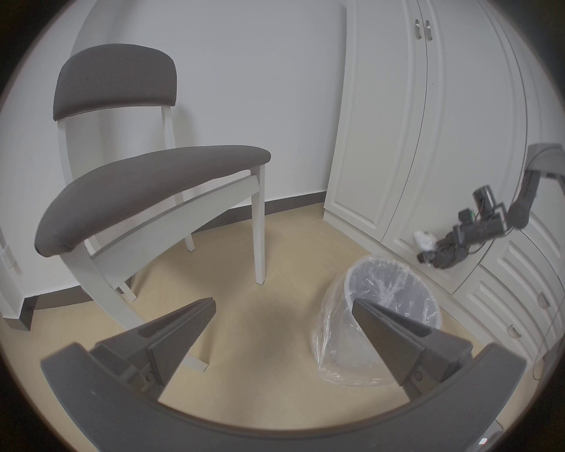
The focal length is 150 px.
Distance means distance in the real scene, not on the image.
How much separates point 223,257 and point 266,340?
37.7 cm

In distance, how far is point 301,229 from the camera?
2.807 ft

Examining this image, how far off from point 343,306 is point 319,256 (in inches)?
17.58

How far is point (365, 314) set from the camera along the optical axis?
0.072 m

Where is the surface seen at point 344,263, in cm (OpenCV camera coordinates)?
(28.1, 16.8, 64.4)

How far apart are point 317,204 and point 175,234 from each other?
110.1cm

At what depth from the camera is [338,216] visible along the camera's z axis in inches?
32.98

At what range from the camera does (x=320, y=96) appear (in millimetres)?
726

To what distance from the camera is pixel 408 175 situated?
1.519 feet

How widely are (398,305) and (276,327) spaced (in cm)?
34.1

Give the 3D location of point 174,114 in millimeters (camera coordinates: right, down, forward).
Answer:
(-432, -453, 443)

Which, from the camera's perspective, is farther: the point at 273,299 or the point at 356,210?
the point at 356,210

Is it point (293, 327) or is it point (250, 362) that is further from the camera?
point (293, 327)

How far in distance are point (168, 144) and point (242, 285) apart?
557mm

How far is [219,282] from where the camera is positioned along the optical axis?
517mm

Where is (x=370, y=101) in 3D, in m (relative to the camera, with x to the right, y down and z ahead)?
(0.381, -0.539, 0.476)

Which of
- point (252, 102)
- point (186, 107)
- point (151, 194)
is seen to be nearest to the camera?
point (151, 194)

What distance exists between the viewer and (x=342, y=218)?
0.815 metres

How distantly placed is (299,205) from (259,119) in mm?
613

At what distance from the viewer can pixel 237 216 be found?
84.6 centimetres

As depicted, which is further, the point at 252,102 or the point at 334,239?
the point at 334,239

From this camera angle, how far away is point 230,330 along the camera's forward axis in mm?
375

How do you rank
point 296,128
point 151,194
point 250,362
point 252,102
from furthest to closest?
point 296,128
point 252,102
point 250,362
point 151,194
